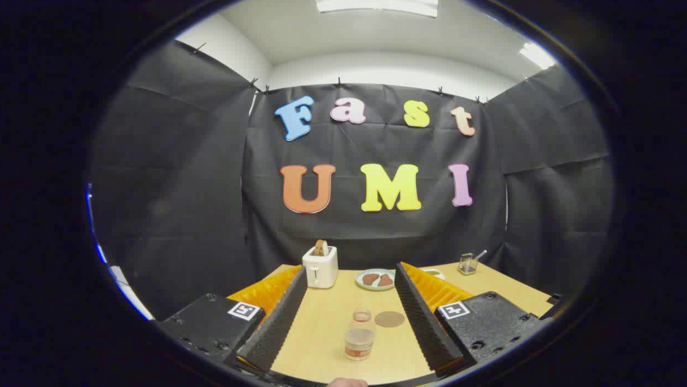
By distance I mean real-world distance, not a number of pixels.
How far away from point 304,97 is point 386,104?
56.4 centimetres

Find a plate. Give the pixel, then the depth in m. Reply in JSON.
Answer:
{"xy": [375, 279], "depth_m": 0.727}

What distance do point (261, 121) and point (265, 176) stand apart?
0.464 metres

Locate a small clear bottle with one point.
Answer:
[359, 343]

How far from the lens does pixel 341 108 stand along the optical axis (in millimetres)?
1025

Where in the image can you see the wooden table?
(323, 330)

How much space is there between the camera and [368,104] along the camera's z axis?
3.358 ft

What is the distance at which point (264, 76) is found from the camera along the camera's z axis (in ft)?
3.818

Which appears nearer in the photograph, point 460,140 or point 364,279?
point 364,279

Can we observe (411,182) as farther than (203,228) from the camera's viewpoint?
Yes

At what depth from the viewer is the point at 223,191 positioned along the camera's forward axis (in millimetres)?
800

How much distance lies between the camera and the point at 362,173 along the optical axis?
0.969 m

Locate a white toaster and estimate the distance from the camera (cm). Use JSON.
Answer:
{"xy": [320, 266], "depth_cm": 64.9}

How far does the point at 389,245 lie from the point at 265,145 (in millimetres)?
1003

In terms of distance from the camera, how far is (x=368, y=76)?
1.116 meters

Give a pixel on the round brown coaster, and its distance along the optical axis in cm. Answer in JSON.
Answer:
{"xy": [389, 319], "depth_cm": 42.2}

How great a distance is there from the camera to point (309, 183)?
97.7 centimetres

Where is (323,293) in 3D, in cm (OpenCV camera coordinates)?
(-8.8, 48.3, 62.9)

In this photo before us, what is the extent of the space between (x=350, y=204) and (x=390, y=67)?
1386 millimetres

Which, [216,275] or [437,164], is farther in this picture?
[437,164]

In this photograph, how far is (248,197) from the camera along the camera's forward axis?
951 millimetres

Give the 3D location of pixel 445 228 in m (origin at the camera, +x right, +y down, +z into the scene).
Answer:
(0.593, 0.233, 0.895)

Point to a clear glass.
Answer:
(467, 263)
